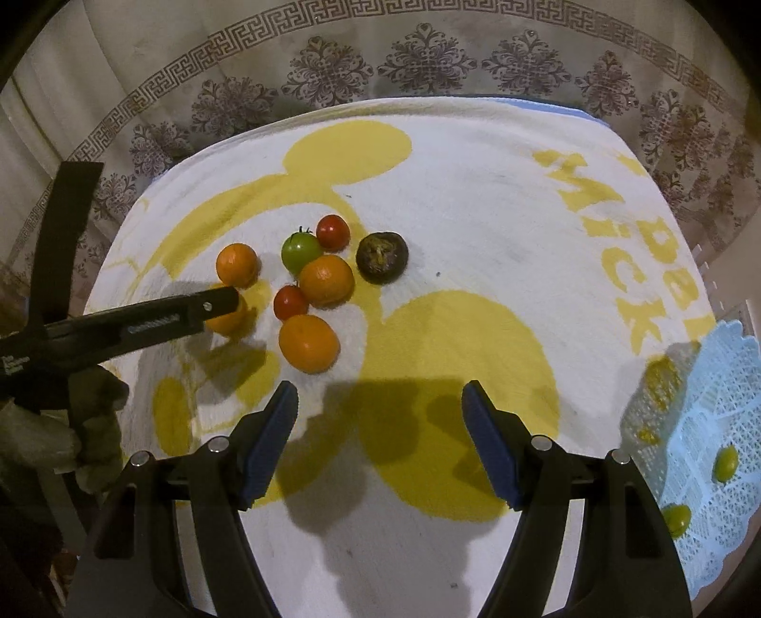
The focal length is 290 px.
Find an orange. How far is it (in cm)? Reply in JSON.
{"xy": [308, 343], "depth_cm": 18.1}
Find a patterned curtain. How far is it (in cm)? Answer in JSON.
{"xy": [333, 72], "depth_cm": 33.3}
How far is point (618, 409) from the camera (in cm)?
14.1
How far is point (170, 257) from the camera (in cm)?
26.9
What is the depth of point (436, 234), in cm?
22.7
